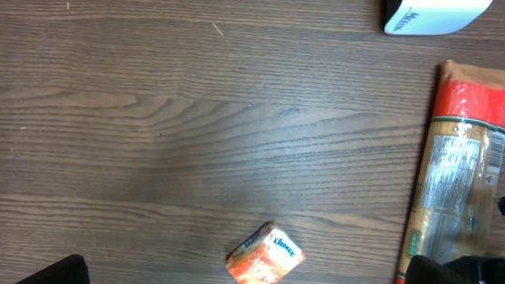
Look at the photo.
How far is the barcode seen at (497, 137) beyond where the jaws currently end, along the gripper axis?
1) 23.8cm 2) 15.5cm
1

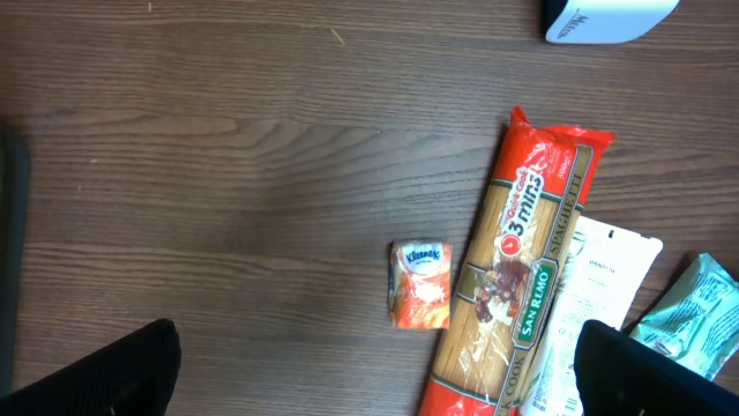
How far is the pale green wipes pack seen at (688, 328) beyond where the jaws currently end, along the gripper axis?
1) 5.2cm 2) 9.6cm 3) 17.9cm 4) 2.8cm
3

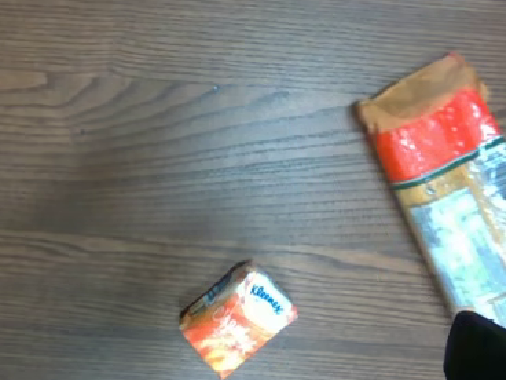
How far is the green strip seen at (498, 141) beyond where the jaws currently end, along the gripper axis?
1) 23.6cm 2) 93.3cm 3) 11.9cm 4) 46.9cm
1

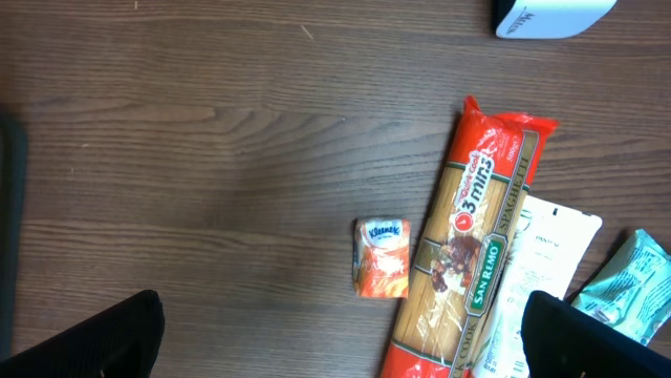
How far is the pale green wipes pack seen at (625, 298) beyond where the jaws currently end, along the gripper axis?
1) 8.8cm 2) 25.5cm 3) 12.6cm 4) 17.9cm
4

